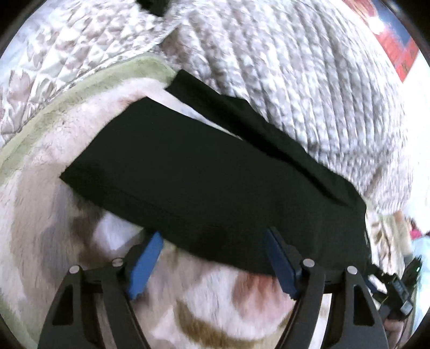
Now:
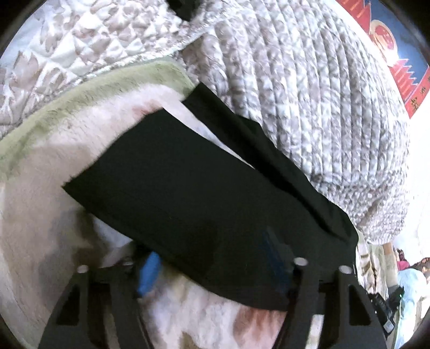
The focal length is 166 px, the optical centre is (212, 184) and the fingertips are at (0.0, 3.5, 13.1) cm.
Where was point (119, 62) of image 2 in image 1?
[102, 64]
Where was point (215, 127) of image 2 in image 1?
[200, 108]
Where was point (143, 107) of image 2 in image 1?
[128, 98]
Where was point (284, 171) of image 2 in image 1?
[279, 143]
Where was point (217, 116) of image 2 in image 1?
[203, 98]
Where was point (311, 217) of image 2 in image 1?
[313, 187]
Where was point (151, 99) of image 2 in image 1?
[136, 91]
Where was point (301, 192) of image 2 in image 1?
[300, 163]
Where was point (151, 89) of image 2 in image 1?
[135, 82]
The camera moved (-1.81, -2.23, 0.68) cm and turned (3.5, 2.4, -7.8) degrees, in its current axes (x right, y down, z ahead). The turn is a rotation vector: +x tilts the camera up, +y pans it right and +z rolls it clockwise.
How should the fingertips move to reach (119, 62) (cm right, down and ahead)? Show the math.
In image 1: (102, 64)
Lens distortion: too large to triangulate
Depth ~ 15.1 cm
Right of the camera ~ -12.6 cm
Down from the camera ~ -16.6 cm
From the fingertips = (right, down, depth) - fingertips = (-12.6, -16.6, 15.1) - (0.0, 3.5, 13.1) = (-12.6, -20.1, 2.0) cm
Between the fingers? no
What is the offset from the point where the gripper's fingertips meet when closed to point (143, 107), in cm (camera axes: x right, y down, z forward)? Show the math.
In image 1: (128, 98)
Lens distortion: too large to triangulate
Depth ~ 15.6 cm
Right of the camera ~ -7.6 cm
Down from the camera ~ -8.4 cm
From the fingertips = (right, down, depth) - fingertips = (-7.6, -8.4, 15.6) - (0.0, 3.5, 13.1) = (-7.6, -11.9, 2.5) cm
Between the fingers? no
